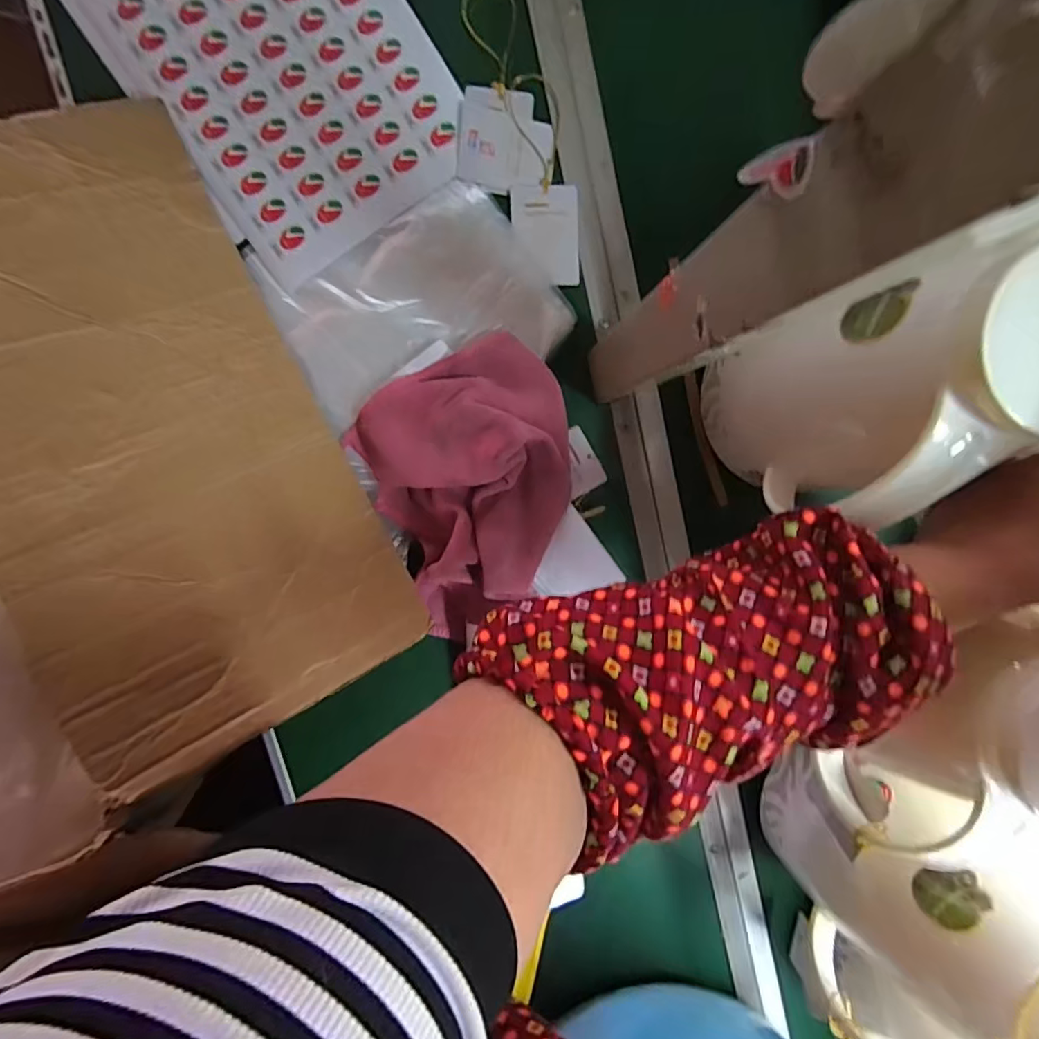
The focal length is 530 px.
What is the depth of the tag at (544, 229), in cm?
40.9
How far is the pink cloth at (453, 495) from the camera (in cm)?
40.8
